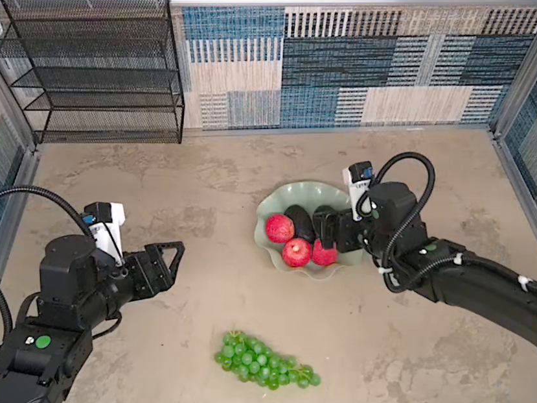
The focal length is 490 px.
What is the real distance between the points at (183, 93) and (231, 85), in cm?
11.5
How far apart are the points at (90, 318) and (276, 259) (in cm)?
42.4
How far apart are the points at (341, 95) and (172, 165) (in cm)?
44.4
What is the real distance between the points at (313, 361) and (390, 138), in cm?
60.4
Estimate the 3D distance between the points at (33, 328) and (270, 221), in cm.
51.9
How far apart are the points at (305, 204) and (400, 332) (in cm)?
31.2
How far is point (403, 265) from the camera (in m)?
0.69
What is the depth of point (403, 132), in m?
1.25
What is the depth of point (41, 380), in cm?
50.7
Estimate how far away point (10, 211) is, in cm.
115.4
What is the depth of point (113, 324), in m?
0.68
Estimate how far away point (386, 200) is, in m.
0.71
